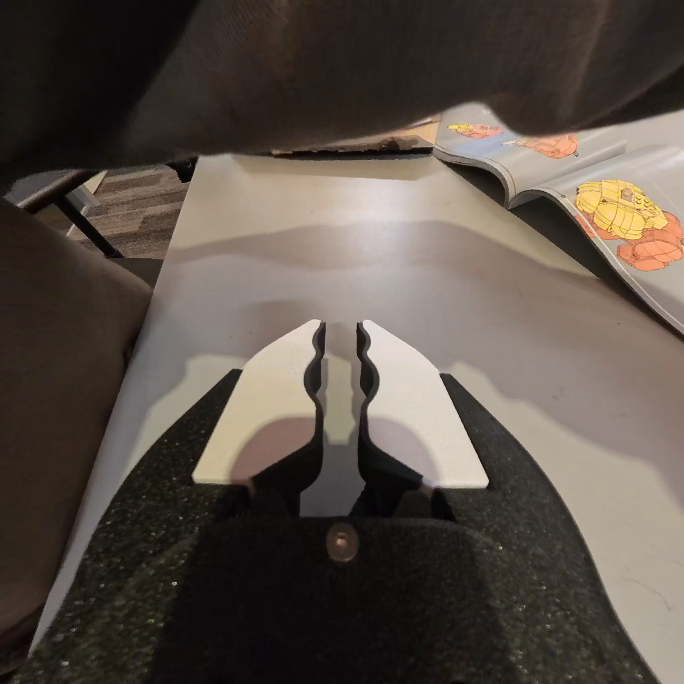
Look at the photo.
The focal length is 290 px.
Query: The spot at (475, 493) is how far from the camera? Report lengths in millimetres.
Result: From where the picture was taken, the spot at (475, 493) is about 62 millimetres away.
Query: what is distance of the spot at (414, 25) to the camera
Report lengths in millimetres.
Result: In camera coordinates, the spot at (414, 25) has a depth of 88 millimetres.
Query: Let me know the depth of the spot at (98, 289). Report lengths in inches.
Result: From where the picture was taken, the spot at (98, 289) is about 8.0 inches away.
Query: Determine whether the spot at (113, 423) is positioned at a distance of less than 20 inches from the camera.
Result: Yes.
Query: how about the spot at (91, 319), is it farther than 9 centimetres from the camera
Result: Yes.
